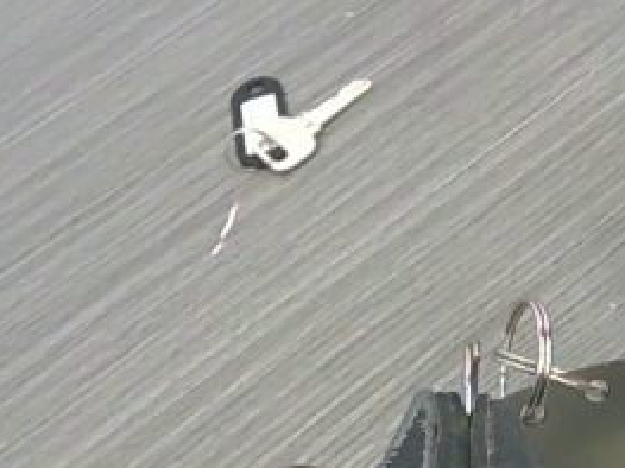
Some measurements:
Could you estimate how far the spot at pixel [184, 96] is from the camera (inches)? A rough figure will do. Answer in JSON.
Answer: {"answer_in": 16}
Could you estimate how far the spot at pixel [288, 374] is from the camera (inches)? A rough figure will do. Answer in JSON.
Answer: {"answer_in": 12}
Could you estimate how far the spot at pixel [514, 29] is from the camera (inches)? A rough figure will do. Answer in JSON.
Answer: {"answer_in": 14}
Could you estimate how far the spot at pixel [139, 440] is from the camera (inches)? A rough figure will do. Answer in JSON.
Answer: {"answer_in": 12}
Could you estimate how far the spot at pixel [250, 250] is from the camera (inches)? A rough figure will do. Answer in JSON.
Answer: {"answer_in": 13}
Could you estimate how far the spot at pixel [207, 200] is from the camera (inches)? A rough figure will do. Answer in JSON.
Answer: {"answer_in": 14}
